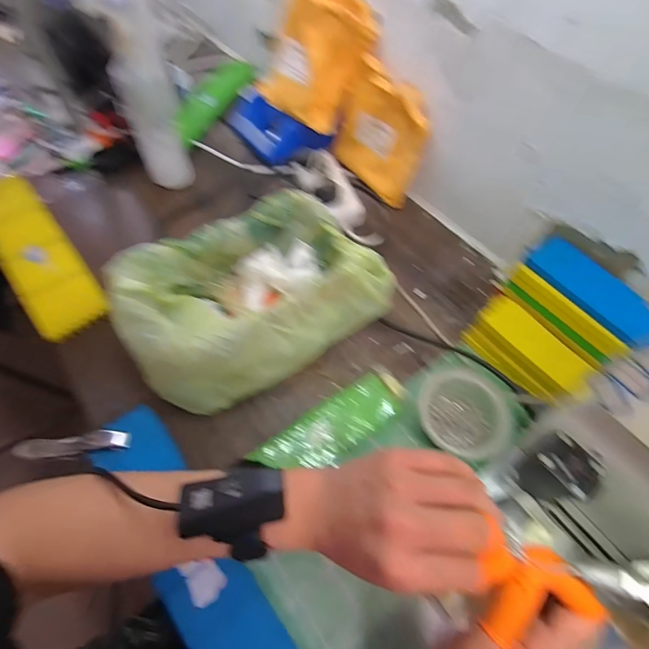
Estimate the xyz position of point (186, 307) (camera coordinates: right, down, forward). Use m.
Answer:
(-0.157, -0.019, 0.422)

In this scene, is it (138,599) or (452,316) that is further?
(452,316)

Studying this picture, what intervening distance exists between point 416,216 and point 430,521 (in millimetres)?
510

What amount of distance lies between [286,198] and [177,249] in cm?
14.6

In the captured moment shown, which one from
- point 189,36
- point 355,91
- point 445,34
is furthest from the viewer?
point 189,36

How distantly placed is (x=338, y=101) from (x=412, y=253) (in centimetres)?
27.8

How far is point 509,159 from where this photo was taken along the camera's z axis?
1.720 feet

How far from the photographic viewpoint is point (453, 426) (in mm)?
420

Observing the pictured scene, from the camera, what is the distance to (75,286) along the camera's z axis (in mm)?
496

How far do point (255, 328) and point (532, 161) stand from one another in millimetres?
438

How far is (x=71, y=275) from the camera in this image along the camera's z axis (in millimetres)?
504

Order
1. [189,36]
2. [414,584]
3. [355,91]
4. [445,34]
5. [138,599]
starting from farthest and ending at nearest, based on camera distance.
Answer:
[189,36]
[355,91]
[445,34]
[138,599]
[414,584]

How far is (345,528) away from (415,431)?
20.9 cm

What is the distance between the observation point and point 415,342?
0.499 m

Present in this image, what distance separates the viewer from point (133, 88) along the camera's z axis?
0.537 meters

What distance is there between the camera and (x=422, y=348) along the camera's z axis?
49.5 cm

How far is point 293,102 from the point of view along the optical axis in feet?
2.003

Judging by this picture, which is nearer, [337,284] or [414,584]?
[414,584]

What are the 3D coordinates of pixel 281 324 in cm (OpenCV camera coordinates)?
(-4.7, 0.0, 40.6)

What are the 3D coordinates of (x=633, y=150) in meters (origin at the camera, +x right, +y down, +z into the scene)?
(0.359, -0.202, 0.432)

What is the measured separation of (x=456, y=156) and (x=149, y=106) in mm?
472

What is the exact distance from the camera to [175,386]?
401mm

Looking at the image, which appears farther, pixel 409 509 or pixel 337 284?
pixel 337 284
